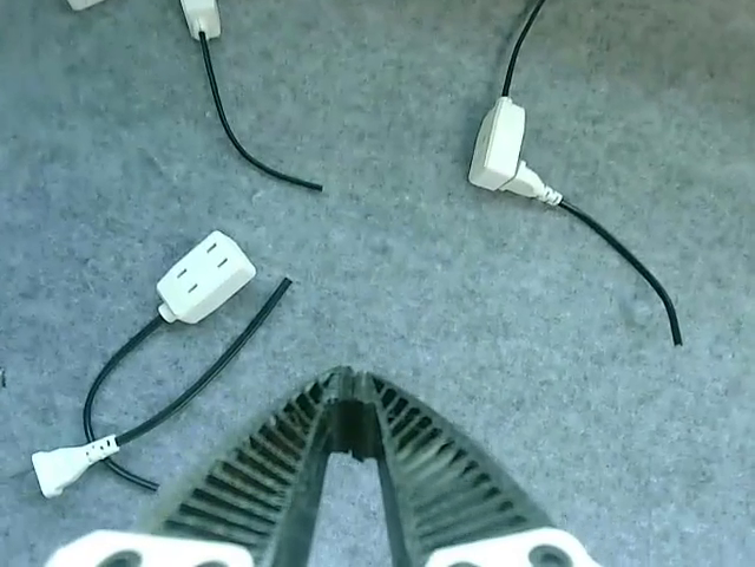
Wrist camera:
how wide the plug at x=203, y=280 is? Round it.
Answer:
3 centimeters
